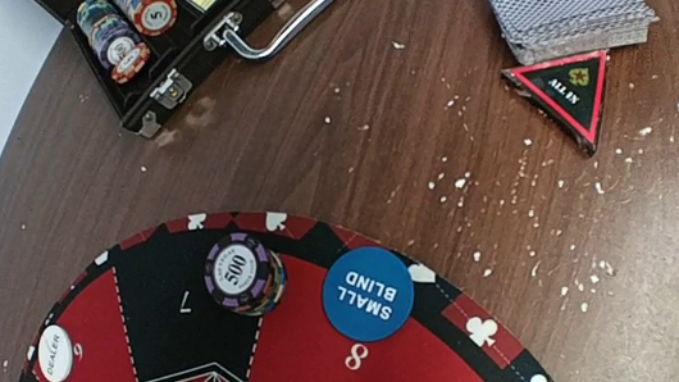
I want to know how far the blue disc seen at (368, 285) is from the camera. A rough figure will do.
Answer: 9 inches
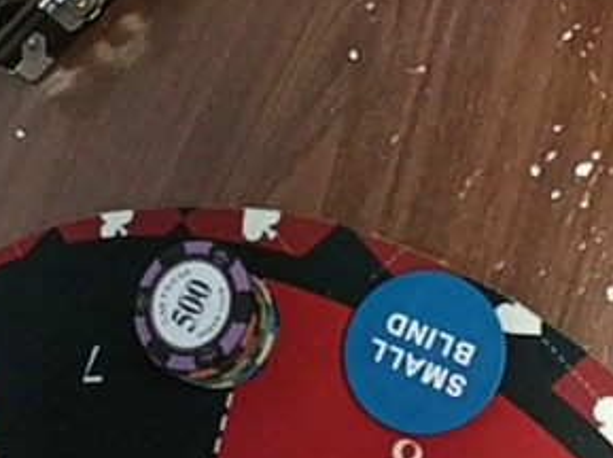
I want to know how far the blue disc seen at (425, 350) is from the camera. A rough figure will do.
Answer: 8 inches
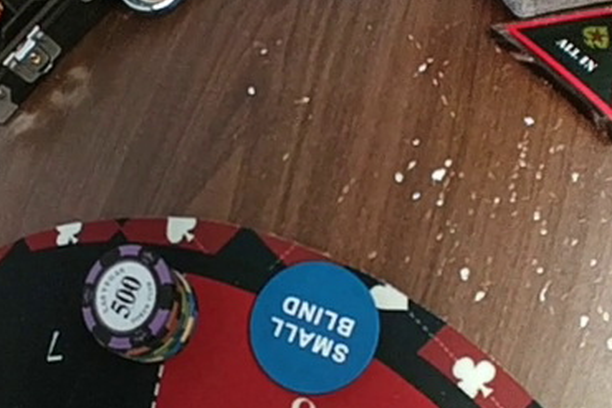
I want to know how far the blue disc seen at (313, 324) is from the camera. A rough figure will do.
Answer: 8 inches
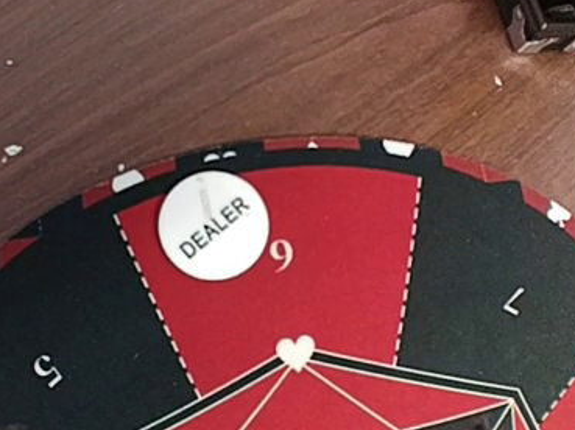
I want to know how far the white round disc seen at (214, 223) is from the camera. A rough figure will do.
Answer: 9 inches
